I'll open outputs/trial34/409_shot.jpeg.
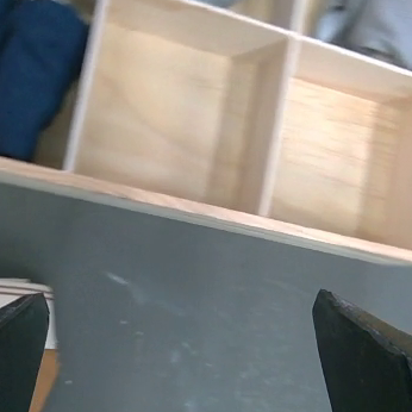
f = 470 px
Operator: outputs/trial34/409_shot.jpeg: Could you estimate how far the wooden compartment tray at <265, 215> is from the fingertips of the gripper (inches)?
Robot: 4.9 inches.
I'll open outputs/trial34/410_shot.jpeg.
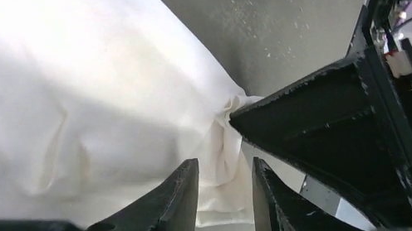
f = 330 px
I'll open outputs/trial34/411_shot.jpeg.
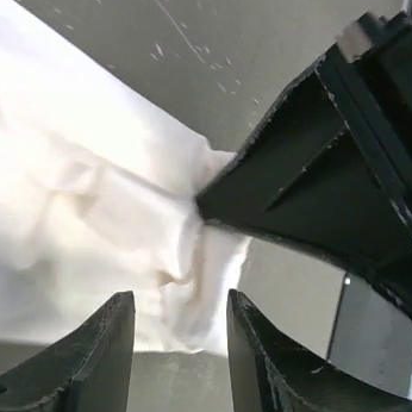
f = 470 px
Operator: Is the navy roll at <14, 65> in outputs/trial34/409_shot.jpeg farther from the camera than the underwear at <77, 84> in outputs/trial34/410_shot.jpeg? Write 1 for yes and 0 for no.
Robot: 1
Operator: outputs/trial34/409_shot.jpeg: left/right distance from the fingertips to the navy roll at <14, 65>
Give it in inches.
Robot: 3.3 inches left.
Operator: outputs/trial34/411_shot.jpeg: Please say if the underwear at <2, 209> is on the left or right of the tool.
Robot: Left.
